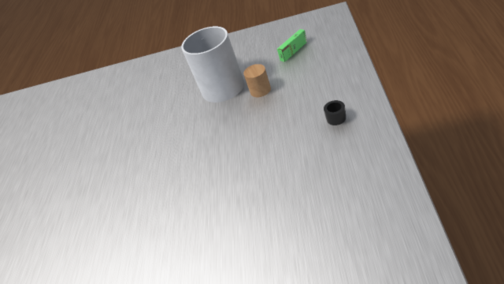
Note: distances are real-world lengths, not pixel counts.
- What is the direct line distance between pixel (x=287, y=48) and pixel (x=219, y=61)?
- approximately 148 millimeters
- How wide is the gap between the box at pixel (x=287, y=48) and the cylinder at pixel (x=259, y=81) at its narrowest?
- approximately 64 millimeters
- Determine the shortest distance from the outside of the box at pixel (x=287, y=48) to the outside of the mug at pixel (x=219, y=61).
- approximately 77 millimeters
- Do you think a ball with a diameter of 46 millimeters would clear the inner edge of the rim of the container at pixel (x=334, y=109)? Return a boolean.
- false
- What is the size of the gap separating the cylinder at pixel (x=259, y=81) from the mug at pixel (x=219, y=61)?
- approximately 18 millimeters
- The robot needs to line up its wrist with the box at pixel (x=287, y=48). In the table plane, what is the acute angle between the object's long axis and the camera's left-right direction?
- approximately 47 degrees
